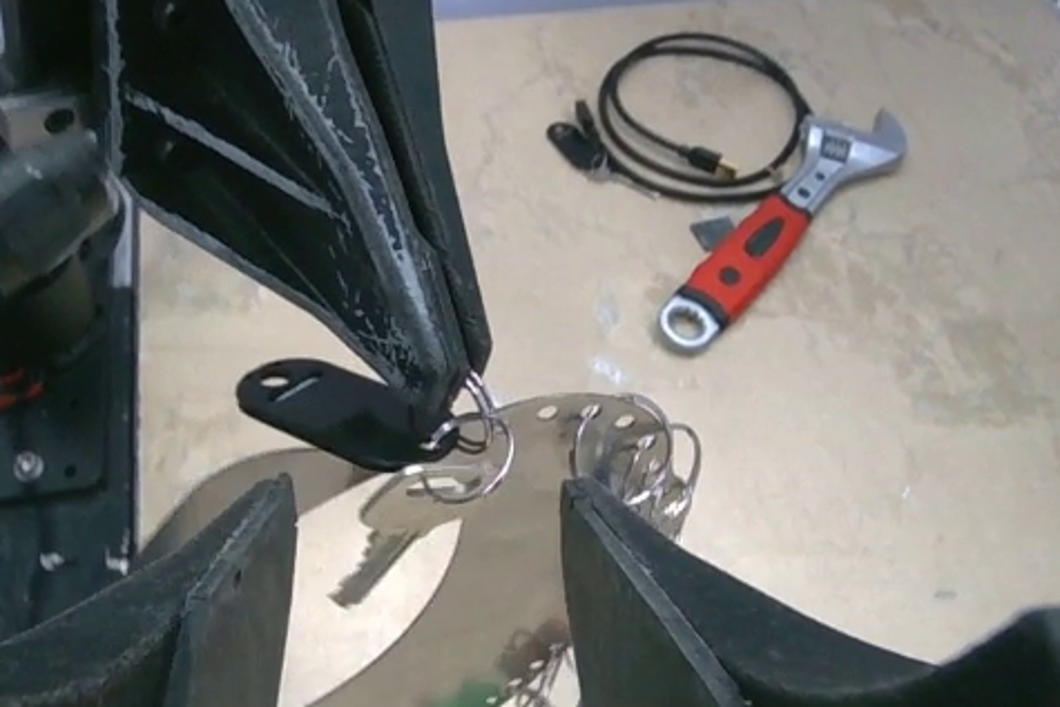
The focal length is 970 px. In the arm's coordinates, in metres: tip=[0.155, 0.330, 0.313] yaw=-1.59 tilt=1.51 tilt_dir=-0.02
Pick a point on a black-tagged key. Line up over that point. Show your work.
Black-tagged key: at (315, 407)
Going straight down, the gripper lands: below the image
Offset right in the image: about -0.021 m
Offset up in the image: about 0.029 m
Image right, in the arm's axes = (cos(yaw), sin(yaw)) = (cos(-1.59), sin(-1.59)) = (-0.019, -1.000)
Image up, in the arm's axes = (-sin(yaw), cos(yaw)) = (1.000, -0.019)
Move = offset right * image right + offset up * image up = -0.021 * (-0.019, -1.000) + 0.029 * (1.000, -0.019) = (0.029, 0.020) m
Target = tip + move = (0.155, 0.330) + (0.029, 0.020) = (0.184, 0.350) m
Length of the move = sqrt(0.029^2 + 0.020^2) = 0.035 m
Lined up before the move (within 0.02 m)? 0.035 >= 0.02, so no
